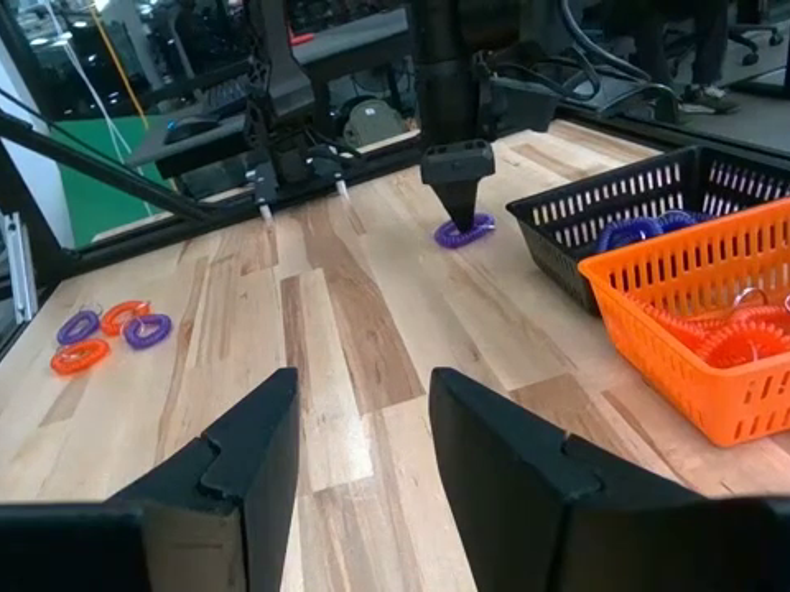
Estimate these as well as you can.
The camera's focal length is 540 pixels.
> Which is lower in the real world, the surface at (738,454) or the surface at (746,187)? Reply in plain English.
The surface at (738,454) is lower.
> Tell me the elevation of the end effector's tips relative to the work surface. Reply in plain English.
The drop is 15.7 centimetres.
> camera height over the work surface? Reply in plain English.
The camera is at 22.7 centimetres.
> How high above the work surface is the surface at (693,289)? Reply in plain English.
It's 2.0 centimetres up.
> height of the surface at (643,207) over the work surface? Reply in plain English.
It's 2.1 centimetres up.
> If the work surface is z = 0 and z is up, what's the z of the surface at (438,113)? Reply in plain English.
Its height is 11.8 centimetres.
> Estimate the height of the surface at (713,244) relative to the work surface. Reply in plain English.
It's 4.5 centimetres up.
